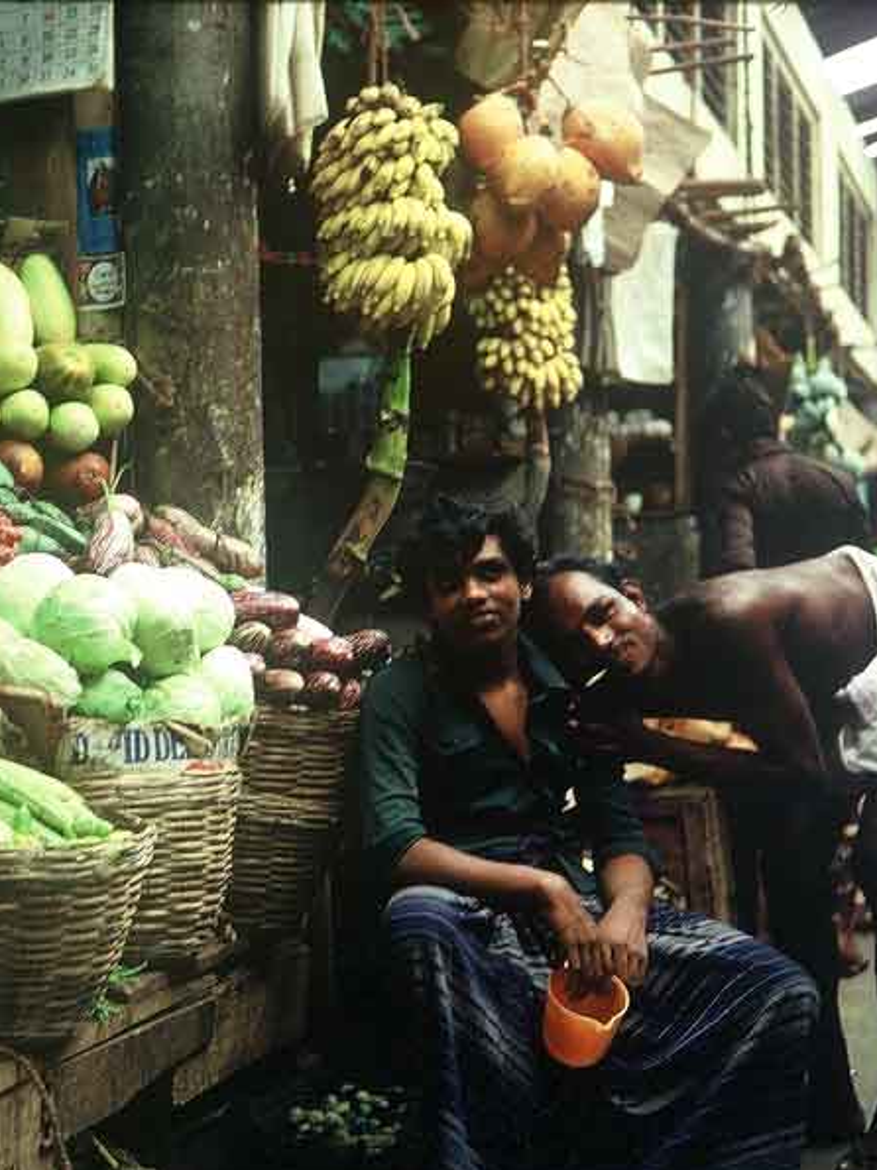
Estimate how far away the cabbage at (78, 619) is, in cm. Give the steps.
Opposite edges: (31, 625), (131, 625)
Physical size: about 23.6 cm
Apparent size = 131 - 31 = 100 px
Focal length: about 1600 px
Depth = focal length * physical size / apparent size = 1600 * 23.6 / 100 = 377.6 cm
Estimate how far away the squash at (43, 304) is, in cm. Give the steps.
Opposite edges: (36, 253), (62, 344)
Physical size: about 30.6 cm
Apparent size = sqrt((62 - 36)^2 + (344 - 253)^2) = 95 px
Depth = focal length * physical size / apparent size = 1600 * 30.6 / 95 = 515.4 cm
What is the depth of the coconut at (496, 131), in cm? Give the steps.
Opposite edges: (516, 101), (464, 156)
Physical size: about 28.6 cm
Apparent size = sqrt((516 - 464)^2 + (156 - 101)^2) = 76 px
Depth = focal length * physical size / apparent size = 1600 * 28.6 / 76 = 602.1 cm
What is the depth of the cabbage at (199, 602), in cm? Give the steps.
Opposite edges: (173, 566), (217, 647)
Physical size: about 24.3 cm
Apparent size = sqrt((217 - 173)^2 + (647 - 566)^2) = 92 px
Depth = focal length * physical size / apparent size = 1600 * 24.3 / 92 = 422.6 cm
